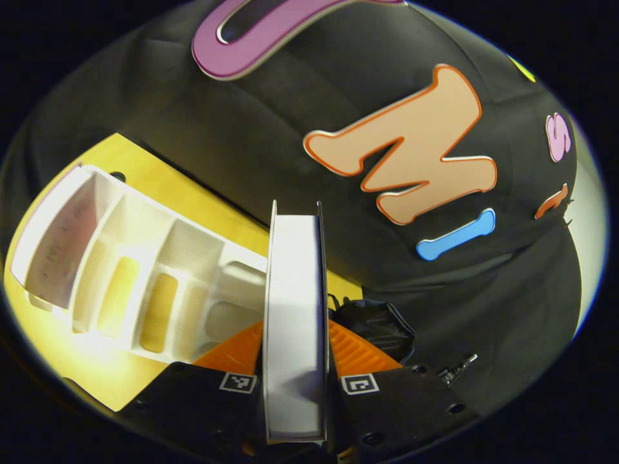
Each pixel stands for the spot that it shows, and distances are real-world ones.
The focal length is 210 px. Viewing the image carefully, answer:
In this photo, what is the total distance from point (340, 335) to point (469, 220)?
53.0 centimetres

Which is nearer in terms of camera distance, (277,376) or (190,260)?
(277,376)

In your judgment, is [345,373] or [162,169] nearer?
[345,373]

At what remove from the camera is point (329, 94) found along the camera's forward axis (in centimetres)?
23.0

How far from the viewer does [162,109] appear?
24.1 cm

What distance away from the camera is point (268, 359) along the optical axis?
8.6cm

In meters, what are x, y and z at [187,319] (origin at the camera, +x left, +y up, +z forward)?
(0.231, -0.189, 0.310)

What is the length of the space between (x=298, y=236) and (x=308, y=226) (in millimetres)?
12

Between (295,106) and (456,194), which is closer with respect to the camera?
(295,106)

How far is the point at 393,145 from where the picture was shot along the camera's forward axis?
28.4 cm

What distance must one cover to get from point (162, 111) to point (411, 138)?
0.438m

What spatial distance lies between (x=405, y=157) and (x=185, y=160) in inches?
16.69

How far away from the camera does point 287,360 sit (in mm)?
87

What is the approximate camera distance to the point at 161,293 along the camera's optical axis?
0.999 ft

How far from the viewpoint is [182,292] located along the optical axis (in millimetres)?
338

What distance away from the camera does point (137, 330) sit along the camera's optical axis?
0.223 meters

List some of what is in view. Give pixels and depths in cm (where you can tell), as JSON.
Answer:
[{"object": "white bookshelf", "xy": [131, 270]}, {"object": "book", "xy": [296, 309], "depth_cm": 10.8}]

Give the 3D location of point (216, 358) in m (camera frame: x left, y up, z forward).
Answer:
(0.046, -0.072, 0.077)
